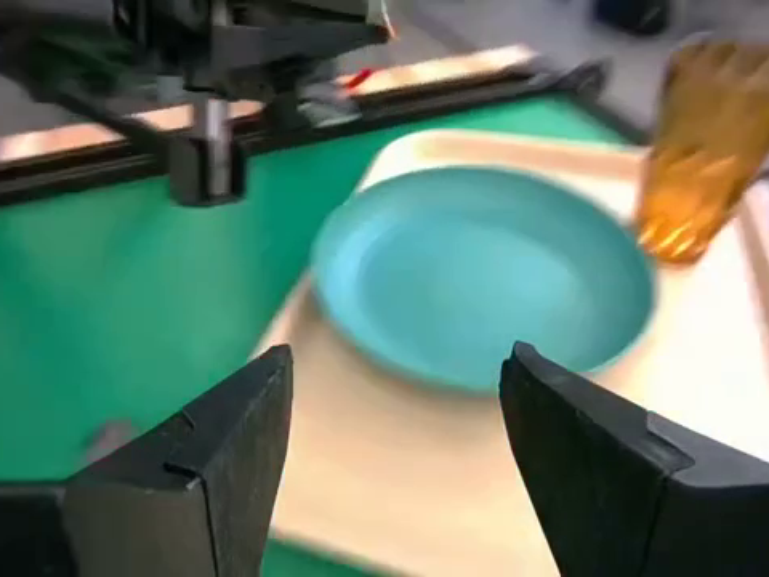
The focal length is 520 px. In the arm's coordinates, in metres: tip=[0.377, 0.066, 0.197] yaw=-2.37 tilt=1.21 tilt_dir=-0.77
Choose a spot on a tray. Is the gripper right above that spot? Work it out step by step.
Tray: pixel (402, 497)
Spot straight below the gripper: below the image
Offset right in the image ≈ -0.003 m
Offset up in the image ≈ 0.070 m
Image right, in the arm's axes = (cos(yaw), sin(yaw)) = (cos(-2.37), sin(-2.37)) = (-0.717, -0.697)
Image up, in the arm's axes = (-sin(yaw), cos(yaw)) = (0.697, -0.717)
Move = offset right × image right + offset up × image up = -0.003 × (-0.717, -0.697) + 0.070 × (0.697, -0.717) = (0.051, -0.048) m
New position = tip + move = (0.377, 0.066) + (0.051, -0.048) = (0.428, 0.018) m
Distance to move = √(0.051² + (-0.048)²) = 0.070 m
Lined up (within 0.02 m)? 0.070 ≥ 0.02, so no
